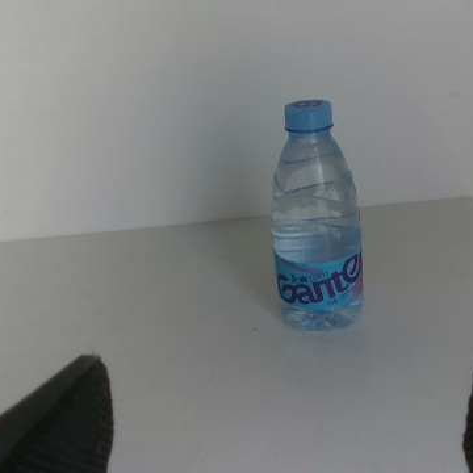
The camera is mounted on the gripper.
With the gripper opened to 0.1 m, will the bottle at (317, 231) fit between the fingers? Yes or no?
Yes
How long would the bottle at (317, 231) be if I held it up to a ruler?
0.162 m
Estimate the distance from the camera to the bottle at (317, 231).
0.406 m
